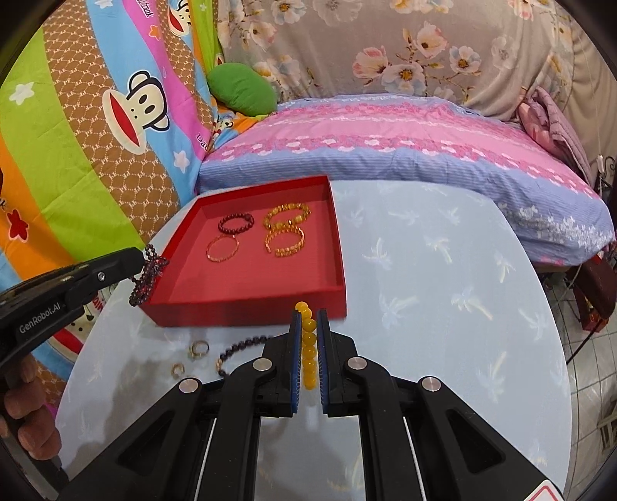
1. The spot at x=495, y=128 is how far from the camera? A rough figure will do.
26 in
2. Work out how far the spot at x=401, y=354 is from the spot at x=236, y=245. A rough figure will do.
11 in
3. Estimate depth: the spot at x=401, y=354. A rough figure will do.
8 in
4. The spot at x=367, y=141 is how far from the camera? A rough figure will do.
20 in
5. Has the spot at x=236, y=245 got more than 6 in of space between it and the camera?
yes
